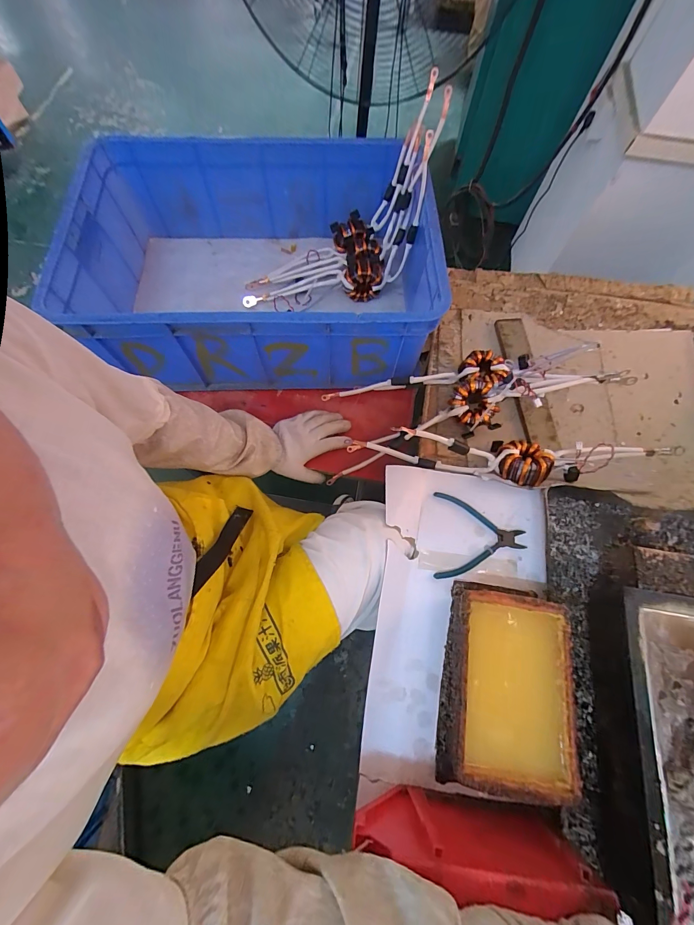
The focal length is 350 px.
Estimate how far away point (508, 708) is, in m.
0.40
